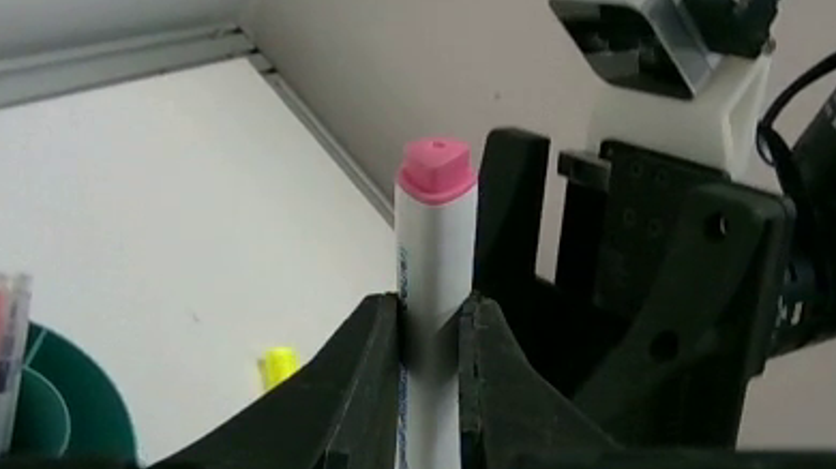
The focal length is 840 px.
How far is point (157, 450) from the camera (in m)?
0.545
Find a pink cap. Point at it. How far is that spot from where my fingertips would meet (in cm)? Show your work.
Where the fingertips would meet: pixel (424, 315), depth: about 14.9 cm
Pink cap: pixel (438, 176), depth: about 13.0 cm
Forward = object depth - fingertip depth = 13.0 - 14.9 = -1.9 cm
Right of the fingertips: about 0.3 cm
Down from the fingertips: about -2.4 cm
Distance = sqrt(forward^2 + right^2 + down^2) = sqrt((-1.9)^2 + 0.3^2 + (-2.4)^2) = 3.1 cm
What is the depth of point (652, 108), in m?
0.250
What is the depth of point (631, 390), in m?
0.213
